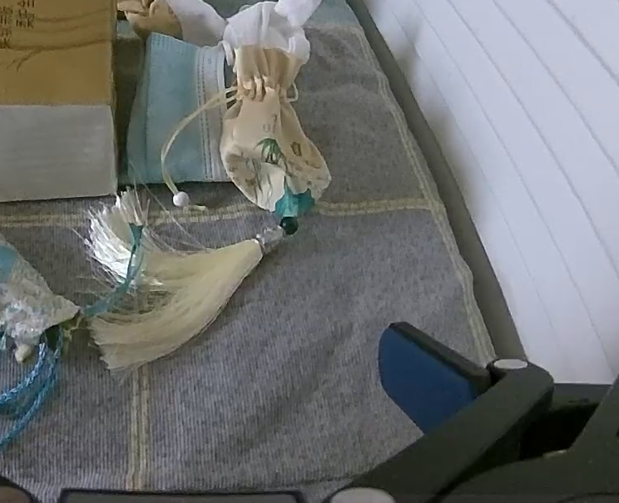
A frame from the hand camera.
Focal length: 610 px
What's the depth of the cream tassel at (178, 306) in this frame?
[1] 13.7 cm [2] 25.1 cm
2
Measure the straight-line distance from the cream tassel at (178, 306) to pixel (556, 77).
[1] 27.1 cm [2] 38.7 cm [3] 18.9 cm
3
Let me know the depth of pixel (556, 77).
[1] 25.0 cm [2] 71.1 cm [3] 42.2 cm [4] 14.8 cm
1
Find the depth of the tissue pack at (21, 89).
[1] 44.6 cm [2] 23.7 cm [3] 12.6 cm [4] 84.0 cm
2
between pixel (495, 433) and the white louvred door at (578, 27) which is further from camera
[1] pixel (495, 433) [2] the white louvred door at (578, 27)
2
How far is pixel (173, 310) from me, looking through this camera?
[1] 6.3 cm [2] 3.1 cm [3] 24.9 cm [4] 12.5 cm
3
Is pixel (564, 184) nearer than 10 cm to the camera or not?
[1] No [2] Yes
1
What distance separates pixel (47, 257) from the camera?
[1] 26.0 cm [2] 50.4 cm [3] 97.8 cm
1
